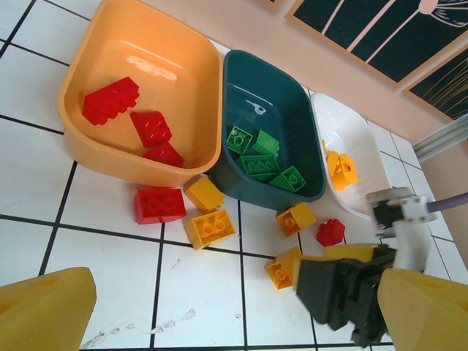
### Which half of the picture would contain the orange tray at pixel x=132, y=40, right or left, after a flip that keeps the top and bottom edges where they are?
right

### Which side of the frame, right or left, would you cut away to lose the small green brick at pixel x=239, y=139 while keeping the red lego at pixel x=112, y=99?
right

